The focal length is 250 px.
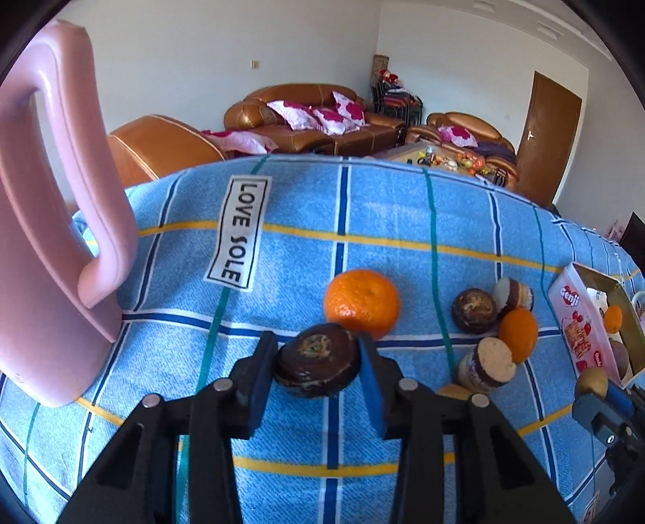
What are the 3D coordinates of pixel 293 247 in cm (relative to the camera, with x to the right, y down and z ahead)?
(-1.6, -2.1, 17.8)

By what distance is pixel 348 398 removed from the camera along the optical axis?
124mm

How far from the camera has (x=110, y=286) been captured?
4.15 inches

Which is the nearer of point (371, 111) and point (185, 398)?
point (185, 398)

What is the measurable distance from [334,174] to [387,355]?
150 millimetres

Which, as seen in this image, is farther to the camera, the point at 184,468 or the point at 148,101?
the point at 148,101

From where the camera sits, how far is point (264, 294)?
0.167 metres

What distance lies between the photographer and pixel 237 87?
172.8 cm

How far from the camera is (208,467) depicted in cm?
4.3

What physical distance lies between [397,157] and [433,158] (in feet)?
1.075

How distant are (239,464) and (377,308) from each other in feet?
0.364

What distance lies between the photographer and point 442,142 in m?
2.454

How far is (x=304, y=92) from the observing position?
2076mm

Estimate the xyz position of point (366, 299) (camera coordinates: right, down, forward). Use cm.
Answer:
(2.8, 1.3, 13.3)

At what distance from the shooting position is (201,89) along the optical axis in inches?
58.63

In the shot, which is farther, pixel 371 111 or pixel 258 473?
pixel 371 111

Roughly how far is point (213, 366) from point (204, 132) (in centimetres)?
171.3

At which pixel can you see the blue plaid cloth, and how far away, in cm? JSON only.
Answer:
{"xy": [403, 210], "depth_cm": 19.1}

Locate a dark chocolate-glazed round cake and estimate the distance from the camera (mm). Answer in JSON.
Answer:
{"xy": [318, 360], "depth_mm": 98}
